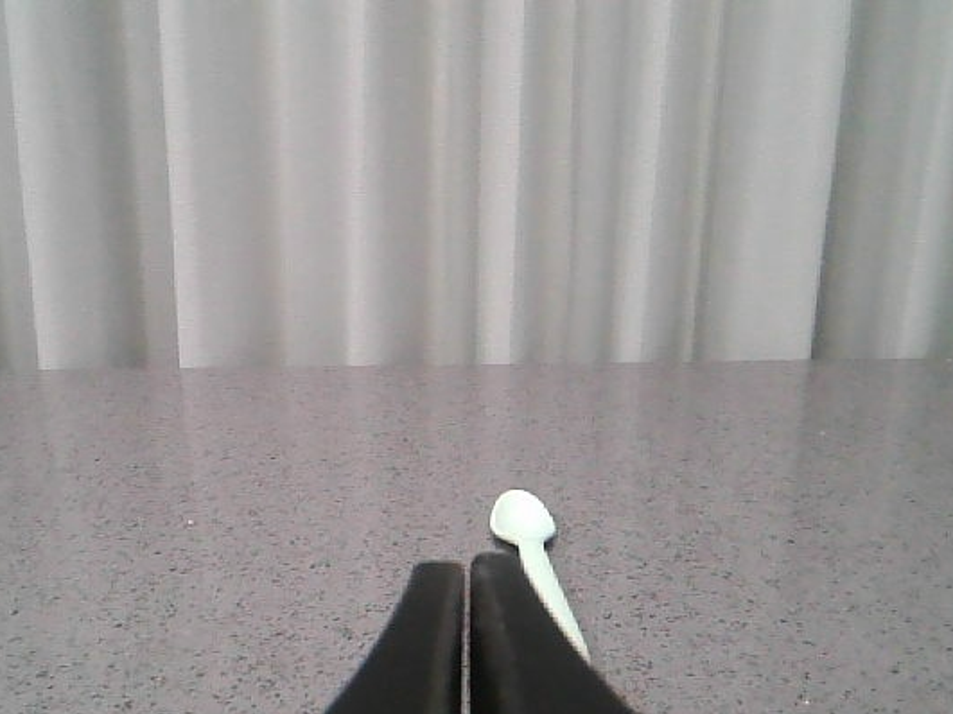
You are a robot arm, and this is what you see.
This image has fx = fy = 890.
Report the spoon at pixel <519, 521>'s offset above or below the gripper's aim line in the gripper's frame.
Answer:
down: 152 millimeters
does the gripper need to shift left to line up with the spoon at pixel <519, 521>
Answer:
no
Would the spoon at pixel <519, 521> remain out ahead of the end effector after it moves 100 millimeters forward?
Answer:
yes
